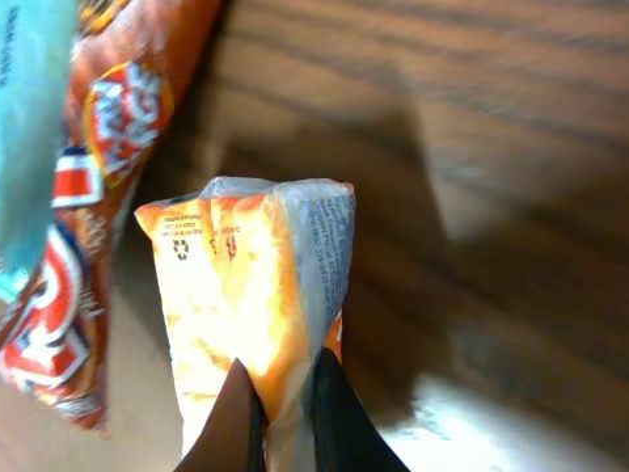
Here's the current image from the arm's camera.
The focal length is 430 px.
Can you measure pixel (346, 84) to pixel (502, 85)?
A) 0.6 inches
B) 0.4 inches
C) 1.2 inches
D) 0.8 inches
C
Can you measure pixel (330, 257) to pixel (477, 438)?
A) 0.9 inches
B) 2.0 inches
B
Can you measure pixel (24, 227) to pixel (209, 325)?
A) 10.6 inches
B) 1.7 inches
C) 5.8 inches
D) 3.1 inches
D
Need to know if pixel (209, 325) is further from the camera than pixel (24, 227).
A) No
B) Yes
A
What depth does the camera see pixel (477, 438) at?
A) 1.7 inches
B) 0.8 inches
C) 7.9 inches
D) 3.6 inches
D
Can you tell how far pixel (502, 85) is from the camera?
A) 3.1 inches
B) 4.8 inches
A
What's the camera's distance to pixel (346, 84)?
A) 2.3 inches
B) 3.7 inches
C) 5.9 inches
B
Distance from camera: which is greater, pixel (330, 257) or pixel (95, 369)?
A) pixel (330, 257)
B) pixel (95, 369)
B
